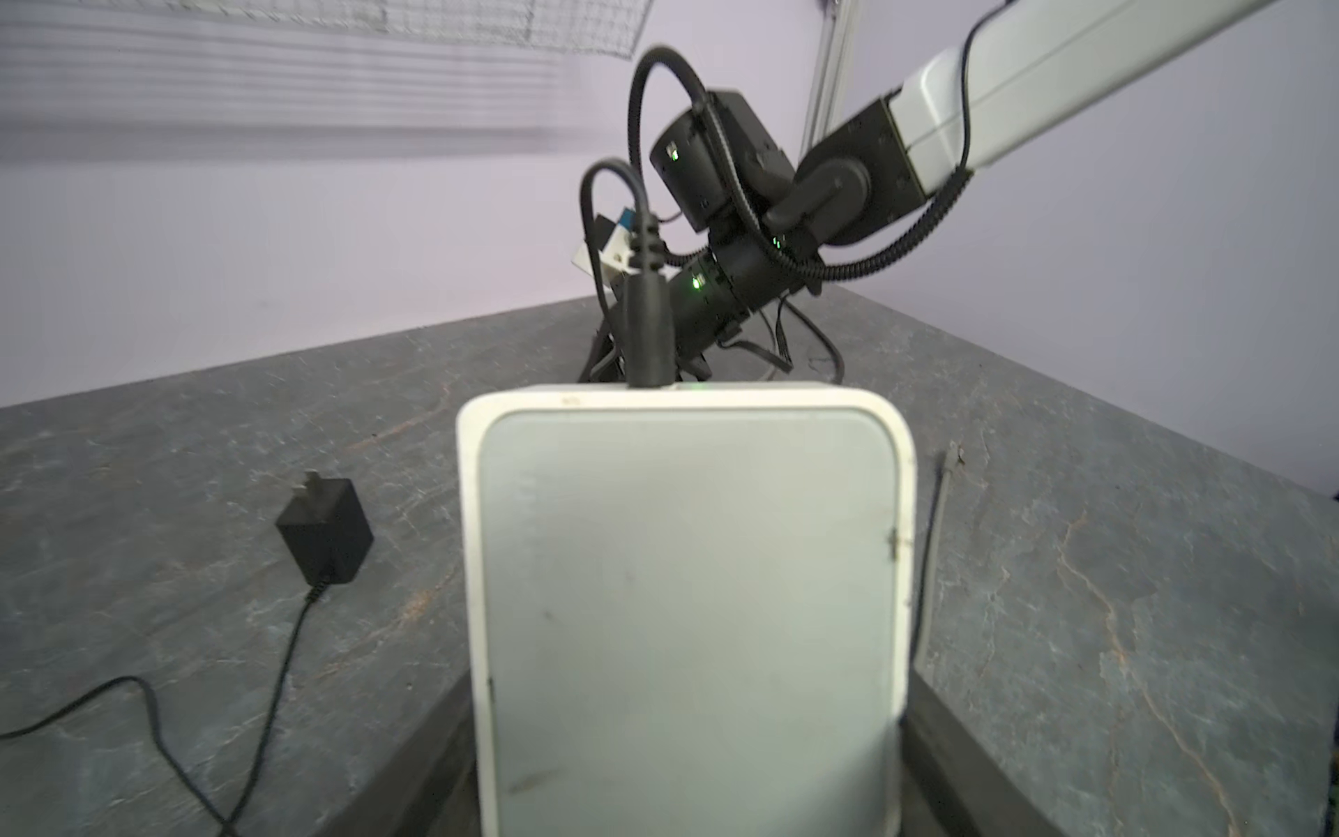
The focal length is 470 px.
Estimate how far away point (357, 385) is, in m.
0.446
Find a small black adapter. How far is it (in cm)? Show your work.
Pixel: (323, 524)
Edge pixels: (305, 482), (345, 582)
Apparent size = sqrt((345 - 305)**2 + (582 - 482)**2) = 108 px
True size ~ 6.0 cm
Distance from the camera = focal length * true size / apparent size = 470 * 6.0 / 108 = 26.1 cm
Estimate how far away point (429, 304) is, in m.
0.566
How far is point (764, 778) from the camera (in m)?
0.074
